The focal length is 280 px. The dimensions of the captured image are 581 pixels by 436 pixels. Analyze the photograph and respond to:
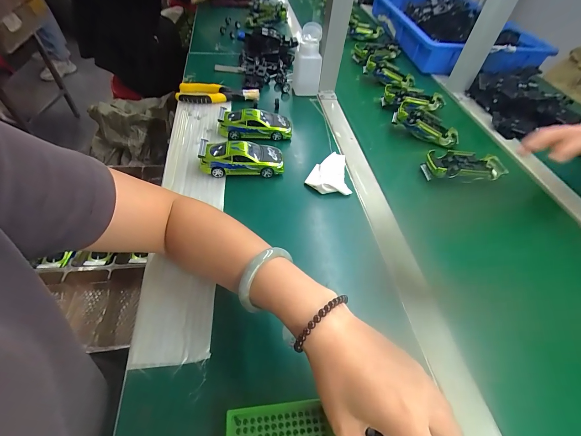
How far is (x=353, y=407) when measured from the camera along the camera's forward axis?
0.619 feet

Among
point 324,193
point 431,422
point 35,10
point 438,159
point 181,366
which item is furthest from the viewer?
point 35,10

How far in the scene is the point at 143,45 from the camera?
3.431 ft

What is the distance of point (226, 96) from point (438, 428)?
0.611 metres

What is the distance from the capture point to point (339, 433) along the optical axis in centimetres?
19.7

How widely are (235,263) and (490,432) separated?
28.3 cm

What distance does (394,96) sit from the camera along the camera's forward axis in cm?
61.8

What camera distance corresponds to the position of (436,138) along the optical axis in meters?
0.549

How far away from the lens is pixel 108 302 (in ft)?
1.750

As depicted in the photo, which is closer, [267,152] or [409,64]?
[267,152]

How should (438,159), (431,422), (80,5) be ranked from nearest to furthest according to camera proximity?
(431,422), (438,159), (80,5)

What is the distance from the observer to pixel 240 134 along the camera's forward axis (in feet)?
1.665

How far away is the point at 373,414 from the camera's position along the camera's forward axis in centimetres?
18.2

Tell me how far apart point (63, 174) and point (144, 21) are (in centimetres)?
112.4

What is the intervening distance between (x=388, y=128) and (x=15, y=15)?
1.623 meters

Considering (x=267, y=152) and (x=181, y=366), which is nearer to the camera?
(x=181, y=366)

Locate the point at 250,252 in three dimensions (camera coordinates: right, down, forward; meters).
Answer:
(-0.038, 0.033, 0.266)

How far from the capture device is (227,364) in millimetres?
285

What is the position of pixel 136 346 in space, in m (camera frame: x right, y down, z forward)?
(-0.157, 0.131, 0.288)

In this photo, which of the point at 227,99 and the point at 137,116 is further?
the point at 137,116

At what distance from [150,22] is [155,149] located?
0.577m

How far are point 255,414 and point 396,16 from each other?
123.5cm

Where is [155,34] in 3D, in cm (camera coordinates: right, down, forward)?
(-50.2, -68.0, 104.8)
